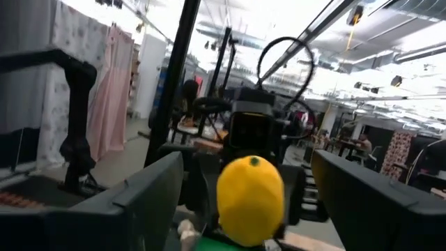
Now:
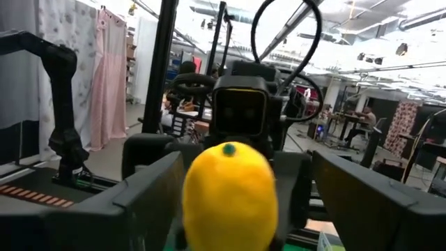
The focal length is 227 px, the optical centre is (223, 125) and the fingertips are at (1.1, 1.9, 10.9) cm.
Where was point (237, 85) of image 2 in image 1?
[250, 110]
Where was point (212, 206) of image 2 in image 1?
[241, 199]
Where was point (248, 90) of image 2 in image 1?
[259, 115]
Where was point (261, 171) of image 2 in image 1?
[275, 177]
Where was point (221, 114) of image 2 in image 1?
[236, 132]
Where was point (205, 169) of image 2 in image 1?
[236, 174]
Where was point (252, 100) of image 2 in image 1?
[261, 123]
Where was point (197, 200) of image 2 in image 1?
[229, 194]
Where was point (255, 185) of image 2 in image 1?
[272, 187]
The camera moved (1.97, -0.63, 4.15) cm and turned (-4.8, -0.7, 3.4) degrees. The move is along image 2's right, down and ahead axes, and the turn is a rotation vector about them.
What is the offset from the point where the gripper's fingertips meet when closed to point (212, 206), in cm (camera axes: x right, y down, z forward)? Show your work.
In image 1: (241, 199)
Lens distortion: small
Without the rotation = (241, 199) rotated by (4.8, 0.7, -3.4) degrees = (247, 177)
Parallax in x = 247 - 212 = 35 px
Pixels from centre = 247 - 223 = 24 px
Depth = (focal length × move right - pixels from centre × move ahead) / parallax = (227 × 1.97 - 24 × 4.15) / 35 = (447.19 - 99.6) / 35 = 347.59 / 35 = 9.9 cm
Right of the camera = (x - centre x) × depth / focal length = (212 - 223) × 9.9 / 227 = -0.5 cm
Down from the camera = (y - centre y) × depth / focal length = (206 - 125) × 9.9 / 227 = 3.5 cm
Offset = (right, down, depth) - fingertips = (-0.5, 3.5, 9.9) - (1.1, 1.9, 10.9) = (-1.6, 1.6, -1.0) cm
Is that point where the fingertips would close? maybe
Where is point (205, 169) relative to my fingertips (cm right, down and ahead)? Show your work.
In image 1: (236, 174)
Lens distortion: small
Without the rotation = (236, 174) rotated by (4.8, 0.7, -3.4) degrees = (241, 154)
Parallax in x = 241 - 205 = 36 px
Pixels from centre = 241 - 223 = 18 px
Depth = (focal length × move right - pixels from centre × move ahead) / parallax = (227 × 1.97 - 18 × 4.15) / 36 = (447.19 - 74.7) / 36 = 372.49 / 36 = 10.3 cm
Right of the camera = (x - centre x) × depth / focal length = (205 - 223) × 10.3 / 227 = -0.8 cm
Down from the camera = (y - centre y) × depth / focal length = (169 - 125) × 10.3 / 227 = 2.0 cm
Offset = (right, down, depth) - fingertips = (-0.8, 2.0, 10.3) - (1.1, 1.9, 10.9) = (-1.9, 0.1, -0.6) cm
Is that point where the fingertips would close? yes
